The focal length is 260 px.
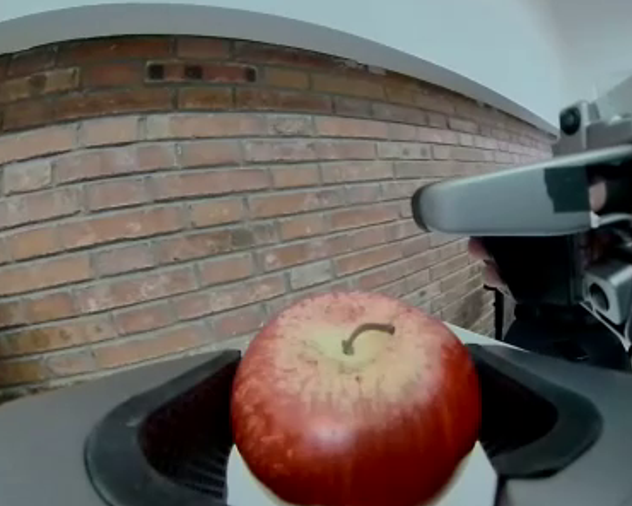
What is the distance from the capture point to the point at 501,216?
0.09 m

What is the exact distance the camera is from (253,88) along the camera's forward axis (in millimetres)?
483

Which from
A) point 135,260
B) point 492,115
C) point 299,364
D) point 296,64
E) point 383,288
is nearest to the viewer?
point 299,364

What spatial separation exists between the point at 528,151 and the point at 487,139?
601mm

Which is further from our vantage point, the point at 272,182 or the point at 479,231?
the point at 272,182

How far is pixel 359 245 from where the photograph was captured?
0.65 meters

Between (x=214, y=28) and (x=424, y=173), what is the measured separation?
672 millimetres

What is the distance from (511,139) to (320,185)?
1.20 metres

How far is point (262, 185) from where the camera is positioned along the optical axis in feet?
1.72

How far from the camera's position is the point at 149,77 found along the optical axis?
392 millimetres

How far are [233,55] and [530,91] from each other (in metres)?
1.38

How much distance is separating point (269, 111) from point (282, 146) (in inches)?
3.14

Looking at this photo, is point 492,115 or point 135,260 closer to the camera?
point 135,260

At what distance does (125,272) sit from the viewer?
42.5cm

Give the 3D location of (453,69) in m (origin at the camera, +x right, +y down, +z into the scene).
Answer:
(0.385, -0.537, 0.572)

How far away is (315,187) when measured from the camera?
0.58 metres

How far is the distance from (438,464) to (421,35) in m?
0.81

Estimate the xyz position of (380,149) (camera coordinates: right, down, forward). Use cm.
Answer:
(16.9, -28.2, 64.8)

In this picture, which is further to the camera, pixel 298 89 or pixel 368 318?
pixel 298 89

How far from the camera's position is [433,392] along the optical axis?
68mm

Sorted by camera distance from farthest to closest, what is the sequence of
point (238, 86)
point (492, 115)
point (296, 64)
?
point (492, 115), point (296, 64), point (238, 86)

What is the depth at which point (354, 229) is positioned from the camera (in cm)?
63.6

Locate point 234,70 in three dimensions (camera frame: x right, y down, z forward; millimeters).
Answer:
(-180, -371, 460)
